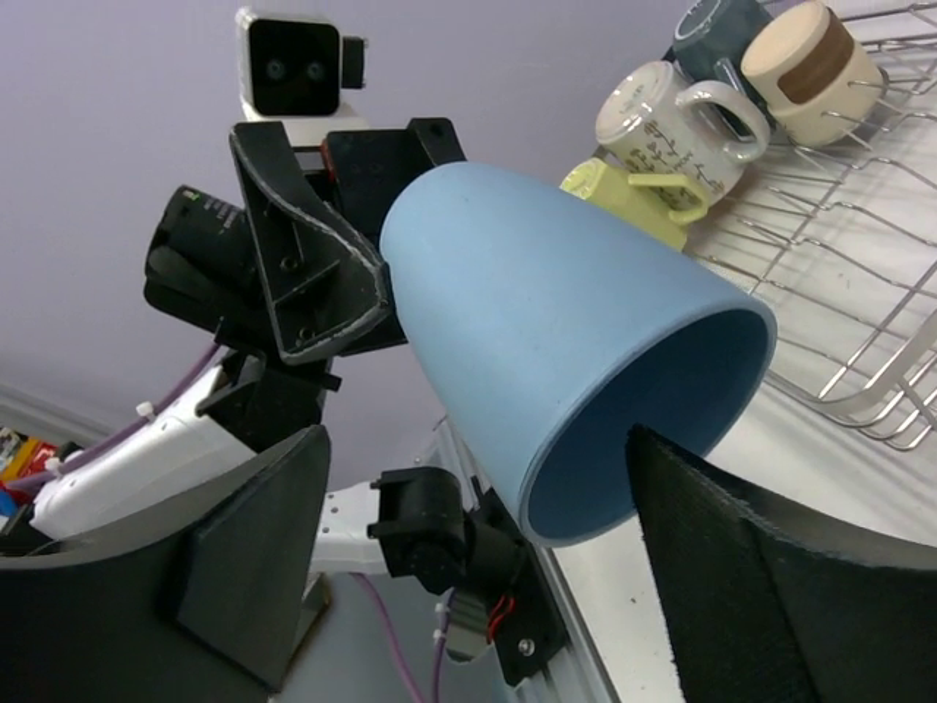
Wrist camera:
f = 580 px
(1) Mirror this picture across its vertical midline: is the white mug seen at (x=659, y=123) now left or right of centre? Return JSON.
Solution: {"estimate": "left"}
(2) Would a small move of the gripper to the camera's right take it farther from the white mug? Return JSON.
Solution: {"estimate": "no"}
(3) Which would a lidar pulse from the camera bounce back from sooner: the blue cup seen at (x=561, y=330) or the white mug? Return JSON.
Solution: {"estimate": "the blue cup"}
